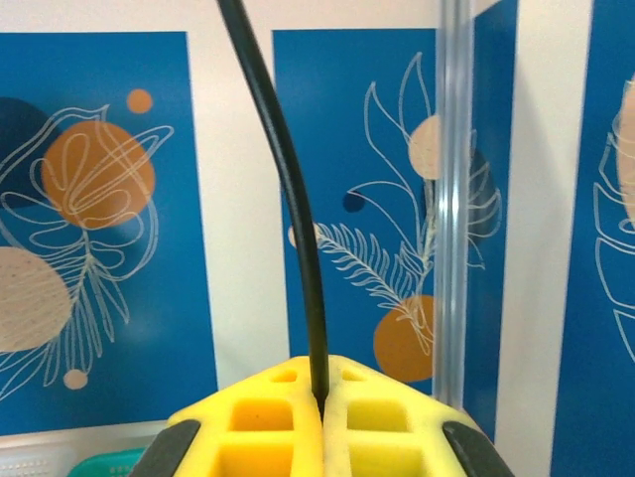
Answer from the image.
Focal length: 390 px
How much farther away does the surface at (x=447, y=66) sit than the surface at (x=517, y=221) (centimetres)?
~10.4 cm
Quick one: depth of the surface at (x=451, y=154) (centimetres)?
~61.1 cm
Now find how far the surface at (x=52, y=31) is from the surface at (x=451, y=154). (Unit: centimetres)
~61.2 cm
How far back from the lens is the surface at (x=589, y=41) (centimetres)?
~36.7 cm
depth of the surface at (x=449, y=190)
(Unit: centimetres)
~62.2 cm
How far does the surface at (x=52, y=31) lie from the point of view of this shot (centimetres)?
~54.7 cm
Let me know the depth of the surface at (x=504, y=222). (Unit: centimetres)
~51.7 cm
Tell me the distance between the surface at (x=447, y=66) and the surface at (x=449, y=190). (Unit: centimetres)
~18.9 cm
